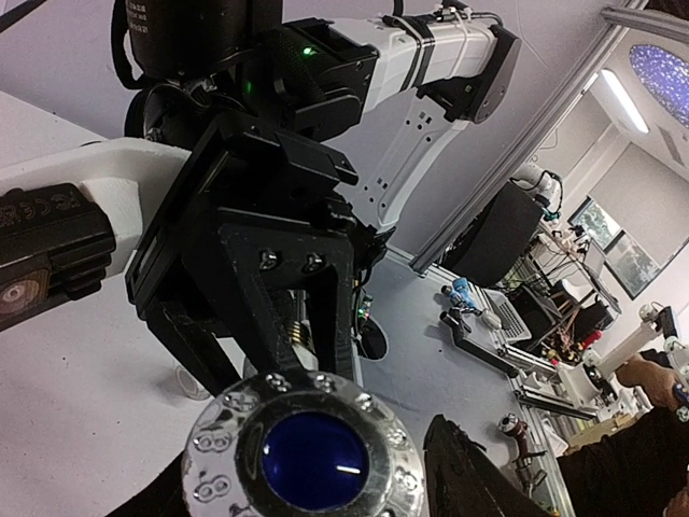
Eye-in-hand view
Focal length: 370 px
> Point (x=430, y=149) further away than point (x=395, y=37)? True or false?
True.
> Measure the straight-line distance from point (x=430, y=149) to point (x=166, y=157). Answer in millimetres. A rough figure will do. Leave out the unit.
353
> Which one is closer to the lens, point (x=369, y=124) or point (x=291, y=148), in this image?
point (x=291, y=148)
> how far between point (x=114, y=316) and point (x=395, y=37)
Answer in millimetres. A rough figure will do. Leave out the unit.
388
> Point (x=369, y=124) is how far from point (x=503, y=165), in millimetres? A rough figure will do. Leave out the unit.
296
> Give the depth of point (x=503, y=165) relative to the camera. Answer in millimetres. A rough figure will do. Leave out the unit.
693
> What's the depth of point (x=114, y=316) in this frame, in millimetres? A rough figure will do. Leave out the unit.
356
